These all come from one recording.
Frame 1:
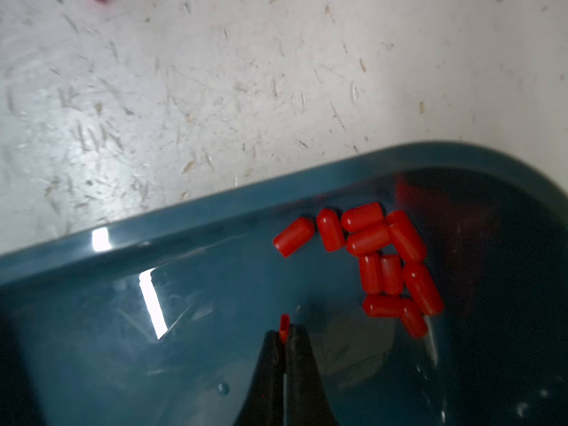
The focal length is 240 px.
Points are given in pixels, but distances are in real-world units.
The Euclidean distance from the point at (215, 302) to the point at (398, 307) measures 8.7cm.
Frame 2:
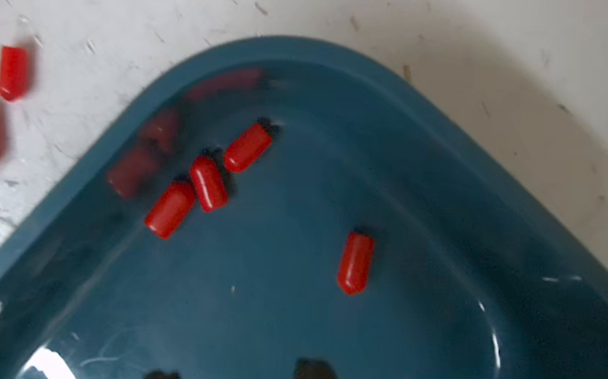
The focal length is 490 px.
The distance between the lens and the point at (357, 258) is 18.4cm.
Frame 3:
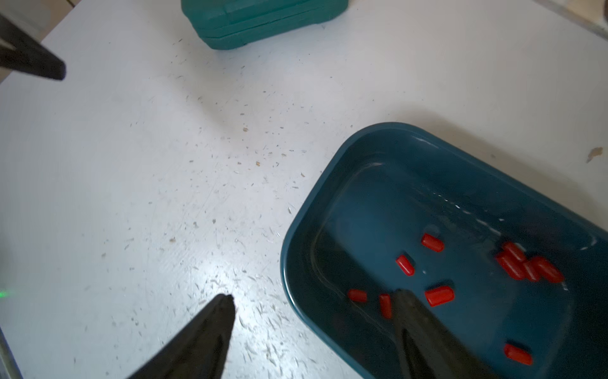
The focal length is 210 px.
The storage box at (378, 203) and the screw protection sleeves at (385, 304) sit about 9.2cm from each other.
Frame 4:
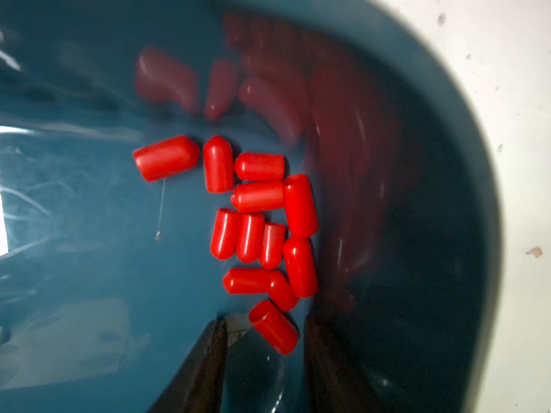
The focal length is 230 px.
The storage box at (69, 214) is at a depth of 7.5cm.
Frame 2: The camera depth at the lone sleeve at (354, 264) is 18.4cm.
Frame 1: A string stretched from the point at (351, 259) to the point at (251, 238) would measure 4.9cm.
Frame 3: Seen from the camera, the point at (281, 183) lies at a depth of 24.5cm.
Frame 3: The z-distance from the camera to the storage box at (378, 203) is 22.6cm.
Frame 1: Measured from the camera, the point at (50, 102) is 10.2cm away.
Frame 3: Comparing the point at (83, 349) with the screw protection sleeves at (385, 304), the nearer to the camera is the screw protection sleeves at (385, 304).
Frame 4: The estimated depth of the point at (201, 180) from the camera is 8.7cm.
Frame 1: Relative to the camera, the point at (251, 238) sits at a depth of 11.4cm.
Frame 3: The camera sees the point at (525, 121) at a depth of 22.4cm.
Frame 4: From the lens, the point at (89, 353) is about 8.3cm away.
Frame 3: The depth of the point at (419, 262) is 21.1cm.
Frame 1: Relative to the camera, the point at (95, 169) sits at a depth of 10.6cm.
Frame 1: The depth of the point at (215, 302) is 11.5cm.
